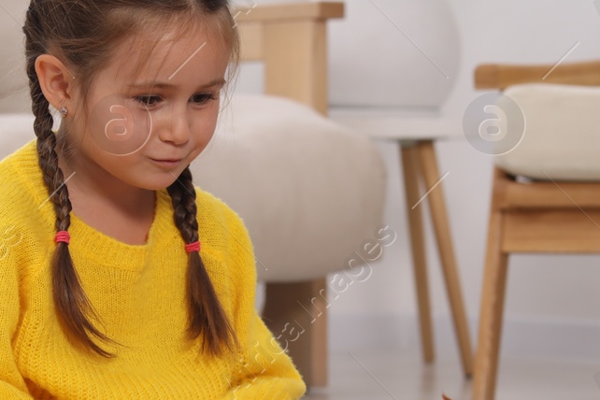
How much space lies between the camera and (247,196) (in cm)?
273

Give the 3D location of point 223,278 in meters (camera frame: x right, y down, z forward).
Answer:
(-0.07, 0.08, 1.51)

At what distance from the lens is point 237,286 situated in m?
1.55

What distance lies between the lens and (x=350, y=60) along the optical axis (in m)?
3.51

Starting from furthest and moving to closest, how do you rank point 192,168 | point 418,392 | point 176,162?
1. point 418,392
2. point 192,168
3. point 176,162

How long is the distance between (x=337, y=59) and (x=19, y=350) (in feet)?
7.24

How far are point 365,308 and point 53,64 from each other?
3.09 metres

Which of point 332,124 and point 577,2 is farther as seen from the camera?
point 577,2

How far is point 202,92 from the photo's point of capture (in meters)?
1.36

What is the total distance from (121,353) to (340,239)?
58.4 inches

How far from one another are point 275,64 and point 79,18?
1.77 meters

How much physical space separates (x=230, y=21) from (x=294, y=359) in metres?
1.70

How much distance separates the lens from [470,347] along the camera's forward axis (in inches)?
139

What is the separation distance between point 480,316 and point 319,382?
0.52 m

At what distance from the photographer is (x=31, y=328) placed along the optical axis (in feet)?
4.51

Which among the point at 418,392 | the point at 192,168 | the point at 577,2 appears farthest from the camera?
the point at 577,2

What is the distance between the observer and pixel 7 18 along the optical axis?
11.3 feet

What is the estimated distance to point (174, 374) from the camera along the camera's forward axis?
145 centimetres

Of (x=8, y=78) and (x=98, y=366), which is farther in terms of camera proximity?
(x=8, y=78)

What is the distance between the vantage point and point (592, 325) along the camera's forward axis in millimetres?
3943

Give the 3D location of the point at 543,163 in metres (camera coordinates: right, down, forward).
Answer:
(0.41, -0.06, 2.63)

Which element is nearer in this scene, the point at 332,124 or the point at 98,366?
the point at 98,366

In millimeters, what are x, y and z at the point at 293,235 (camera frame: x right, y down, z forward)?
(-11, 65, 2813)
